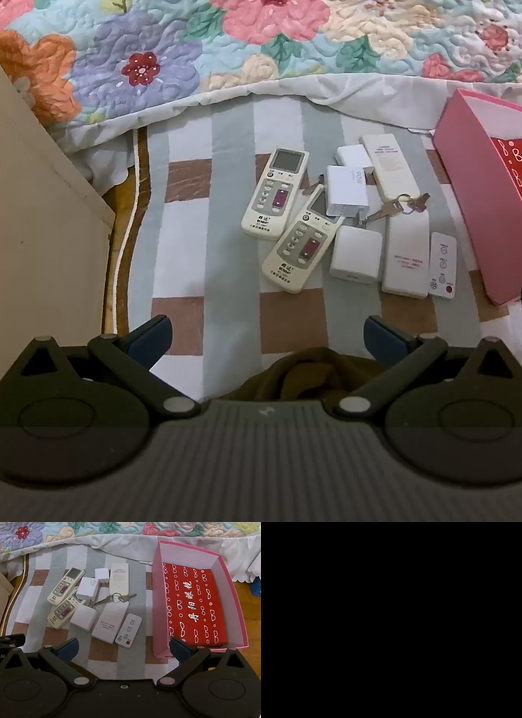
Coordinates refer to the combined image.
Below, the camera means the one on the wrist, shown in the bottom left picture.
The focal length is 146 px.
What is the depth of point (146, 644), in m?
0.34
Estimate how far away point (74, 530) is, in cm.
39.1
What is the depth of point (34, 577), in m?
0.45
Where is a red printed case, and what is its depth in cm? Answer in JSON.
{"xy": [194, 607], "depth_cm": 36.1}
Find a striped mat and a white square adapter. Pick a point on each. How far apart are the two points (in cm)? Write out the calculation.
Striped mat: pixel (106, 658), depth ≈ 32.9 cm
White square adapter: pixel (84, 618), depth ≈ 35.0 cm
Difference across the image ≈ 11.0 cm
Depth difference = 35.0 − 32.9 = 2.1 cm
Total distance = √(difference across the image² + depth difference²) = √(11.0² + 2.1²) = 11.2 cm
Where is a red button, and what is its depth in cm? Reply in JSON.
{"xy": [128, 642], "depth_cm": 34.1}
